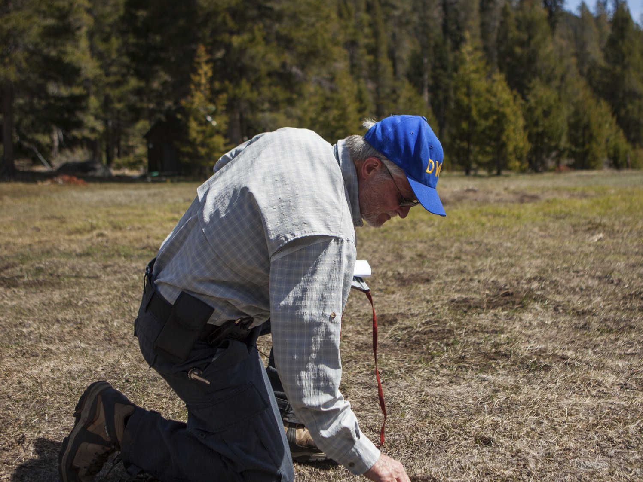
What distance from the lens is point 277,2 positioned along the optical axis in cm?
2481

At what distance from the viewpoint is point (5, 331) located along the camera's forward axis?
4.61 meters

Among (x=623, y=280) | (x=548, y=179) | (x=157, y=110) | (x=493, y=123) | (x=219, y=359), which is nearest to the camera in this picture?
(x=219, y=359)

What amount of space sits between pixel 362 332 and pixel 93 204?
10.8 metres

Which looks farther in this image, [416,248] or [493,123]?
[493,123]

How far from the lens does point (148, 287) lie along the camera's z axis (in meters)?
2.48

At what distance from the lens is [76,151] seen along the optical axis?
52419 mm

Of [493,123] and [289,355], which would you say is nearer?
[289,355]

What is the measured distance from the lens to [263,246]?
7.03 feet

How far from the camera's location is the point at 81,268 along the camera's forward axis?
261 inches

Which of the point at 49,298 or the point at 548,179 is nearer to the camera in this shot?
the point at 49,298

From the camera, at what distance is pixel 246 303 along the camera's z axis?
227cm

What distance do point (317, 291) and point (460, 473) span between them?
115cm

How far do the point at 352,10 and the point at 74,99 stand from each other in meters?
22.4

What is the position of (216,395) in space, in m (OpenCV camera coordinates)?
(-0.38, 0.57, 2.39)

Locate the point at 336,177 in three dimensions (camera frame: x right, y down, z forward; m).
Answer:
(0.05, -0.21, 2.10)

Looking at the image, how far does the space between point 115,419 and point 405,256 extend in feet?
15.2

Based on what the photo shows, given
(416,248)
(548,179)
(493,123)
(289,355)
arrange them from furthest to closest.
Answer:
(493,123) → (548,179) → (416,248) → (289,355)

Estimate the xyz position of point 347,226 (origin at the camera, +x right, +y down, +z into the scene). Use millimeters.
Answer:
(86, -48, 2003)

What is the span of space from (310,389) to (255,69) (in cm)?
2429

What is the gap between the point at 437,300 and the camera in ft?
16.7

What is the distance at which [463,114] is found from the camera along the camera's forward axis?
2803 centimetres

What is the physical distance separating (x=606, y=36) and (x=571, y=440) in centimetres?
7990
